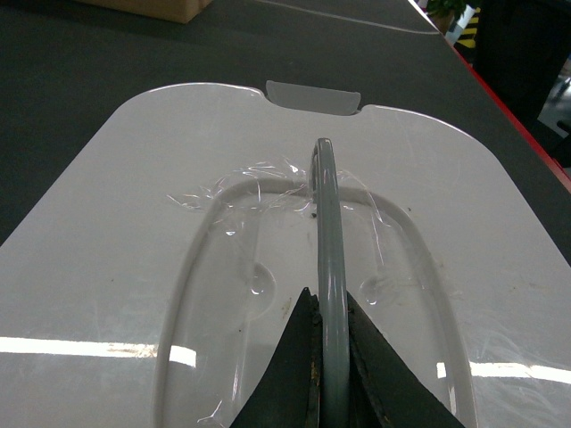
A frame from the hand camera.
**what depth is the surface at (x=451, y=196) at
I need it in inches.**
~7.4 in

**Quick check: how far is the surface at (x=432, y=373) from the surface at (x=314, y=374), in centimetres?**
~6.9 cm

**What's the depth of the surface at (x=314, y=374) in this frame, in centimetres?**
~7.2 cm

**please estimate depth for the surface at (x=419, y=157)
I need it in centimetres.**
~20.5 cm

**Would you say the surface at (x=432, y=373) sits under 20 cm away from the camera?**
Yes

